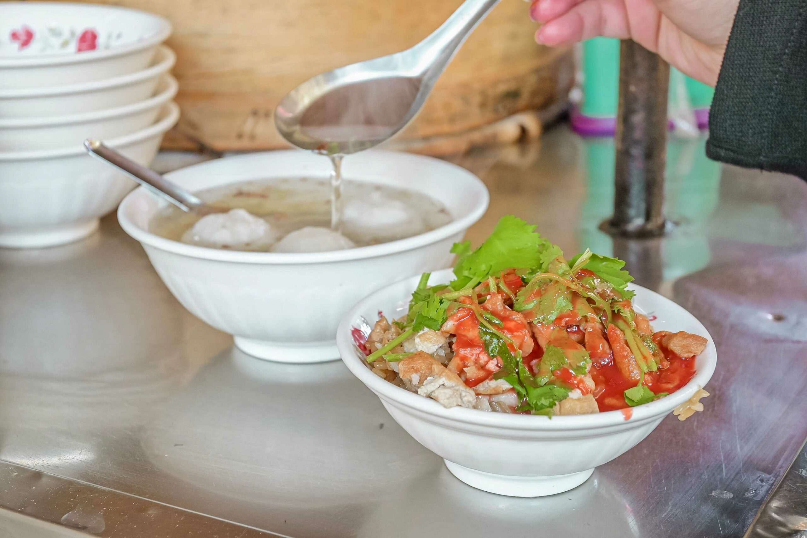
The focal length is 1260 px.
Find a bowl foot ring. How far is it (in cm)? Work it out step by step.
Position in the image: (518, 482)
Edges: (449, 469), (584, 481)
Size in the image = √((584 − 449)² + (481 − 469)²) = 136 px
Real size ≈ 4.5 cm
Depth = focal length × real size / size in the image = 1260 × 4.5 / 136 = 41.7 cm
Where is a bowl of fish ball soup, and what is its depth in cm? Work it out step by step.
Position in the image: (302, 240)
Edges: (153, 263), (486, 208)
Size in the image = √((486 − 153)² + (263 − 208)²) = 338 px
Real size ≈ 13.5 cm
Depth = focal length × real size / size in the image = 1260 × 13.5 / 338 = 50.3 cm
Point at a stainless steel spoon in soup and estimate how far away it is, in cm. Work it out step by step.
Position in the image: (150, 179)
Edges: (84, 142), (226, 211)
Size in the image = √((226 − 84)² + (211 − 142)²) = 158 px
Real size ≈ 6.7 cm
Depth = focal length × real size / size in the image = 1260 × 6.7 / 158 = 53.4 cm
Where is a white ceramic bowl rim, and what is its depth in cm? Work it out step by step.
Position in the image: (504, 418)
Edges: (343, 360), (688, 398)
Size in the image = √((688 − 343)² + (398 − 360)²) = 347 px
Real size ≈ 10.5 cm
Depth = focal length × real size / size in the image = 1260 × 10.5 / 347 = 38.1 cm
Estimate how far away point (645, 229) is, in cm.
62.3
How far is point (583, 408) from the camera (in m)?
0.38
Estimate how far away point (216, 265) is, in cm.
46.2
